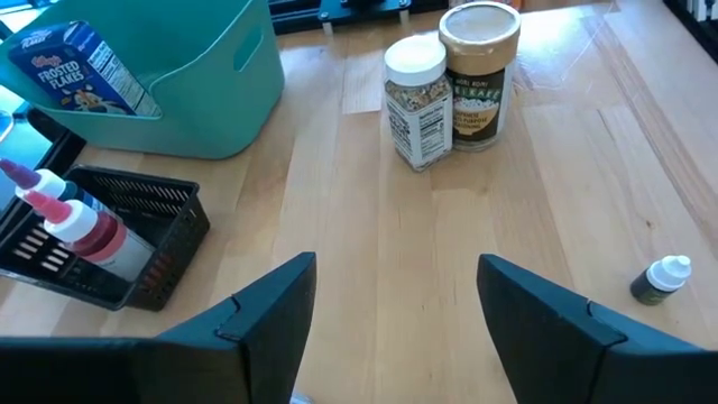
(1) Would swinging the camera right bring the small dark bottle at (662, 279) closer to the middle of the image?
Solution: Yes
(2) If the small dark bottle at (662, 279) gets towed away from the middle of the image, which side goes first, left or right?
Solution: Right
